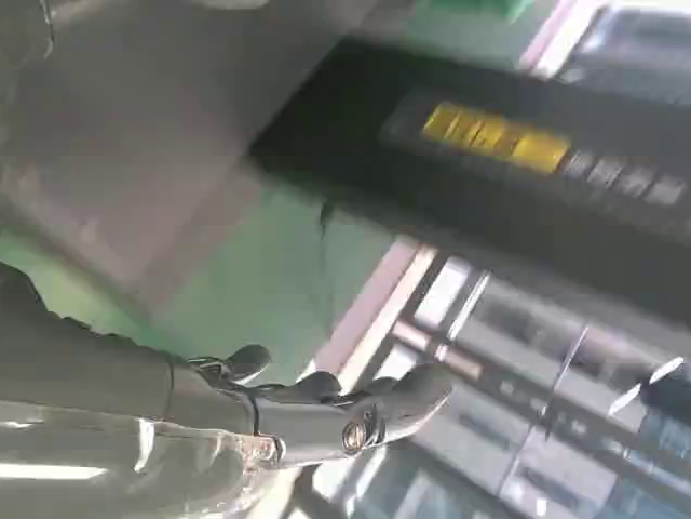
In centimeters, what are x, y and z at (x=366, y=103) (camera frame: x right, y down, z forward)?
(1.5, -11.6, 35.0)

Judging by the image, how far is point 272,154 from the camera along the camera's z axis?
35.7 cm

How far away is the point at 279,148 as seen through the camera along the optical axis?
35.8 cm

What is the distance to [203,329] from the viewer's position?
18.42 inches

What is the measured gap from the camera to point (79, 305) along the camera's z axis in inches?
12.77

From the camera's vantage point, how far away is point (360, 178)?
0.319 metres

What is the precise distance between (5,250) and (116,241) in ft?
0.240

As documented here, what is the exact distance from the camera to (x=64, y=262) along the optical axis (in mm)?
298

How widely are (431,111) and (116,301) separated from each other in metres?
0.274

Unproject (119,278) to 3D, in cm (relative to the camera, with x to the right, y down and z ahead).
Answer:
(-17.1, 1.4, 34.4)

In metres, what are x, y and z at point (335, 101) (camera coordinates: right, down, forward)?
(-0.008, -0.122, 0.362)

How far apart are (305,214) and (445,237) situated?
0.841 feet

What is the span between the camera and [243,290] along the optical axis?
0.492 metres

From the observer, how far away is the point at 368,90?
356 mm

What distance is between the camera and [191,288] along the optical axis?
0.420 metres
